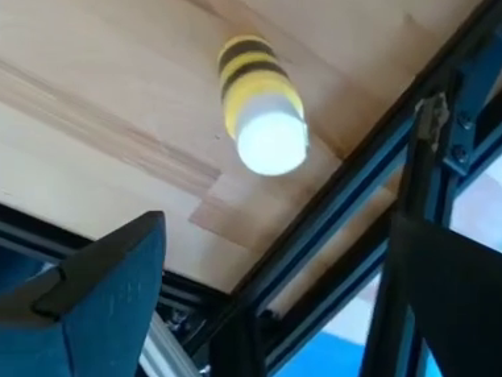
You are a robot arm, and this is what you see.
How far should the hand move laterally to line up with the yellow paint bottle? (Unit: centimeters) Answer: 0.4 to the left
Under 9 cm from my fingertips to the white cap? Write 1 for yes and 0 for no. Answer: 1
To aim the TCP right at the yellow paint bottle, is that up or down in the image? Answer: up
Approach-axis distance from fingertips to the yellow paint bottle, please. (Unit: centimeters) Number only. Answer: 6.2
